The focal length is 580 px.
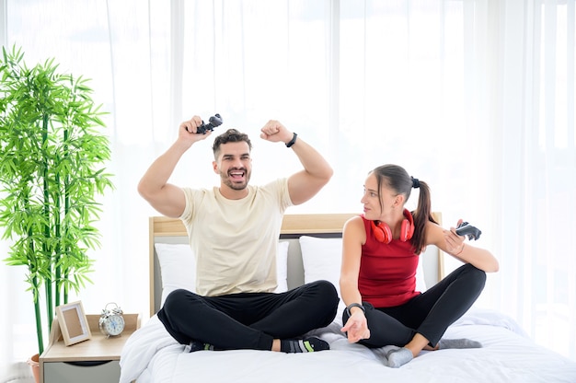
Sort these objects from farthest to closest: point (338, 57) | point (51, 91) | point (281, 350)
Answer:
point (338, 57), point (51, 91), point (281, 350)

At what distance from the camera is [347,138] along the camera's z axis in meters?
3.64

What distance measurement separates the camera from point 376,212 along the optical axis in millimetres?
2441

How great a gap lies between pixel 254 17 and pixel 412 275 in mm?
1886

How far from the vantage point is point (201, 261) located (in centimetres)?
255

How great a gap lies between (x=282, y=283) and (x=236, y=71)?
52.2 inches

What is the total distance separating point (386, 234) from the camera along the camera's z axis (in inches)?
94.5

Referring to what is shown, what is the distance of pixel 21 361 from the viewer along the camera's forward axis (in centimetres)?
341

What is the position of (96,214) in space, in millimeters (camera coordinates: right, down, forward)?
(-1016, 124, 3047)

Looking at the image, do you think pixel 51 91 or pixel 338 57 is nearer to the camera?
pixel 51 91

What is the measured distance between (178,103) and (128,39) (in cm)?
48

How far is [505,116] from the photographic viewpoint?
3.73 meters

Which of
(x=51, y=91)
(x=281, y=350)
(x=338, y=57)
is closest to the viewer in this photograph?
(x=281, y=350)

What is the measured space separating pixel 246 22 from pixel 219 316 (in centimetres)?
200

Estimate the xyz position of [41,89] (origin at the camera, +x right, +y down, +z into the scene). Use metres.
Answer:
(-1.27, -0.52, 2.96)

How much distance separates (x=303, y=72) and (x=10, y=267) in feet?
6.90

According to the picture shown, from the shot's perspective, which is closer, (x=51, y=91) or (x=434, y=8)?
(x=51, y=91)

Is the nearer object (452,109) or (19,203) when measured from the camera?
(19,203)

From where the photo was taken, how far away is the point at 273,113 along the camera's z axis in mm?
3574

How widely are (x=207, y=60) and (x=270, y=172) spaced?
0.78m

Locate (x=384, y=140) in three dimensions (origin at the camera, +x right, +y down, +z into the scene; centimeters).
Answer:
(61, -32, 366)

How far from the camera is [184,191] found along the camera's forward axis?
8.53 feet

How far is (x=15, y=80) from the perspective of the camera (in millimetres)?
3045
